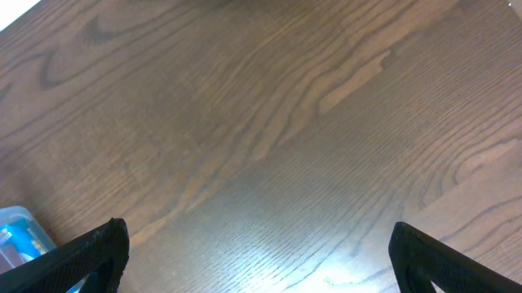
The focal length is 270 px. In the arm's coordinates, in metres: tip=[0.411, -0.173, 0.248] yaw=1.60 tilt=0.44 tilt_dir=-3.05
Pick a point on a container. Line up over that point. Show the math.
Container: pixel (17, 236)
Where the gripper would land: (265, 174)
Gap right in the picture ≈ -0.316 m
Gap up in the picture ≈ -0.081 m
Picture right, in the arm's axes = (cos(yaw), sin(yaw)) = (cos(1.60), sin(1.60)) = (-0.029, 1.000)
Picture up, in the arm's axes = (-sin(yaw), cos(yaw)) = (-1.000, -0.029)
Move = gap right × picture right + gap up × picture up = -0.316 × (-0.029, 1.000) + (-0.081) × (-1.000, -0.029) = (0.090, -0.314) m
Target = tip + move = (0.411, -0.173) + (0.090, -0.314) = (0.501, -0.487) m
Distance to move = √(0.090² + (-0.314)²) = 0.327 m
Lined up before the move (within 0.02 m)? 0.327 ≥ 0.02, so no
